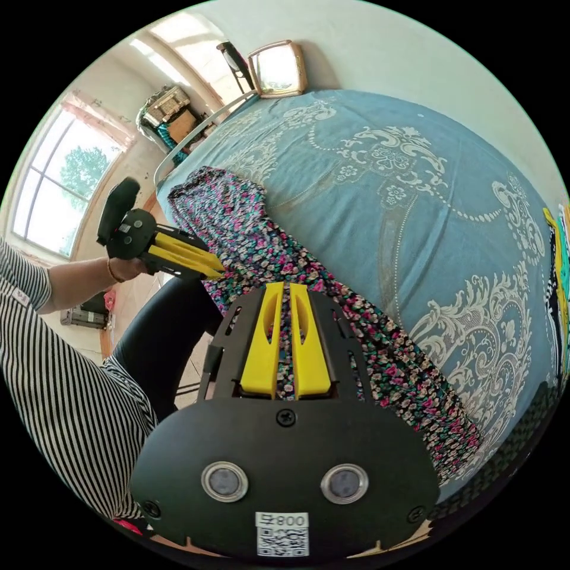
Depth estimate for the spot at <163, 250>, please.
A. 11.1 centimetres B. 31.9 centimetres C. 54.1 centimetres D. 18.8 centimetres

D

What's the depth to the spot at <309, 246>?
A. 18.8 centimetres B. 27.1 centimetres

B

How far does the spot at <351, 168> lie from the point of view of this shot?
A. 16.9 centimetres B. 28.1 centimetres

B

